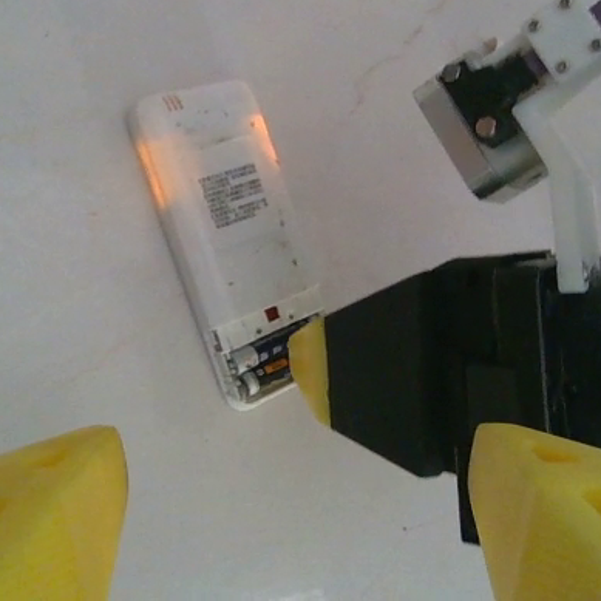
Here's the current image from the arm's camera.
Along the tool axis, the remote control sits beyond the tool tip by 14.5 centimetres.
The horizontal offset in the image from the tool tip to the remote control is 2.4 centimetres to the left.
